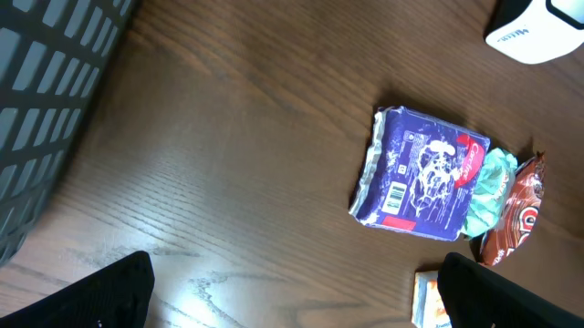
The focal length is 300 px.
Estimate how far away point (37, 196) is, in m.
0.258
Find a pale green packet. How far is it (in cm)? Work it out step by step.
Pixel: (495, 180)
Opposite edges: (476, 236), (505, 151)
Size in pixels = √((505 − 476)² + (236 − 151)²) = 90 px
Physical size ≈ 10.8 cm
Distance from the camera = focal length × physical size ÷ size in pixels = 300 × 10.8 ÷ 90 = 36.0 cm
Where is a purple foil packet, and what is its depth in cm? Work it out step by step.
Pixel: (426, 153)
Opposite edges: (399, 231), (435, 118)
Size in pixels = √((435 − 399)² + (231 − 118)²) = 119 px
Physical size ≈ 12.4 cm
Distance from the camera = focal length × physical size ÷ size in pixels = 300 × 12.4 ÷ 119 = 31.3 cm
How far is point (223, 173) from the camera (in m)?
0.318
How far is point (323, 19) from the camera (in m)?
0.320
